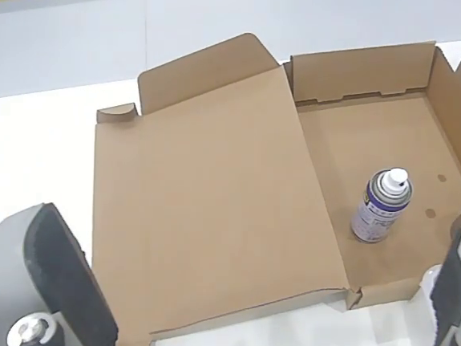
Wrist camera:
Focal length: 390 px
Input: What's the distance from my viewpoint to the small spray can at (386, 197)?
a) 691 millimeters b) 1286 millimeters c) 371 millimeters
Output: c
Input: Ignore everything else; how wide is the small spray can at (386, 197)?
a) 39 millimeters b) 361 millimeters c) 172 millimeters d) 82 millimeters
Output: a
